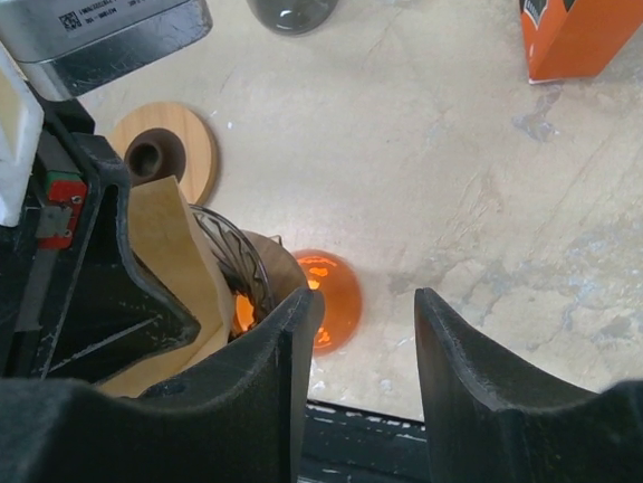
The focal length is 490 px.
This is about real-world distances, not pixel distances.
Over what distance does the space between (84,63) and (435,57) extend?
35.3 centimetres

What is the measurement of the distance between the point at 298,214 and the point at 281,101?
0.106 meters

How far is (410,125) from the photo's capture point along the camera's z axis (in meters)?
0.408

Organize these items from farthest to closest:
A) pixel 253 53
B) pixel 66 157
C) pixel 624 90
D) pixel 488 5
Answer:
pixel 253 53 → pixel 488 5 → pixel 624 90 → pixel 66 157

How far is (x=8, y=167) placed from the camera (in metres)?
0.114

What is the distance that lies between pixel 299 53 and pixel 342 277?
20.9cm

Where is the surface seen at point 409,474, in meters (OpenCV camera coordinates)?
(0.069, 0.183, 0.373)

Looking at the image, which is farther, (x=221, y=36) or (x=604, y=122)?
(x=221, y=36)

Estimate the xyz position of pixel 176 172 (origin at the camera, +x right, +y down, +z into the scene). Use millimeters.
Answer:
(-131, -63, 459)

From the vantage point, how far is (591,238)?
1.154 feet

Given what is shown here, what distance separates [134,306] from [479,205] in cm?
28.1

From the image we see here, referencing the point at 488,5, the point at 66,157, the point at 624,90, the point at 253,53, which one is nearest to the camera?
the point at 66,157

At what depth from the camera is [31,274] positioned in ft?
0.431

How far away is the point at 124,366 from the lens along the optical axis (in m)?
0.203

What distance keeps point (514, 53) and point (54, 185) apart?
0.373 metres

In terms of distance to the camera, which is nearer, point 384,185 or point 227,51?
point 384,185

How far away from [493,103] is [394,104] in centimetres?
8.3

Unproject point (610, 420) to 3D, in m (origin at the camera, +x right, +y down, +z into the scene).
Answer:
(0.022, 0.014, 0.034)

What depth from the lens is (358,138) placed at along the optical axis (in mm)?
421

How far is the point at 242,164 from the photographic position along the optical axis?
1.492 ft

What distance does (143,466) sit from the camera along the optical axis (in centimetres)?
4.6

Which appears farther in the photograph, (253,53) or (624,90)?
(253,53)

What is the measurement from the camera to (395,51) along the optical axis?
1.373 ft
